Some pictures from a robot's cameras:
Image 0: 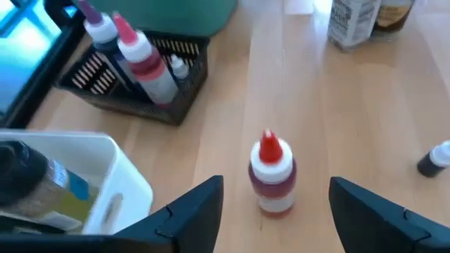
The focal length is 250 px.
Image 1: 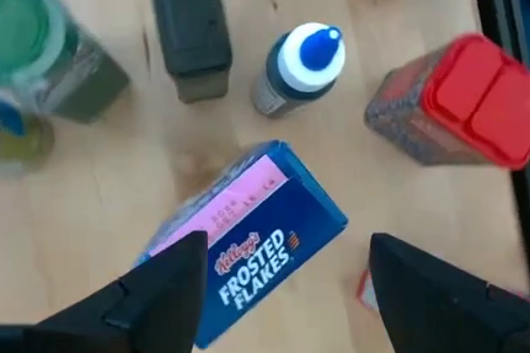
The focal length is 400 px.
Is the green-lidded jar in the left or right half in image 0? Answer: left
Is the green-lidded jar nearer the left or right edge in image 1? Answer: left
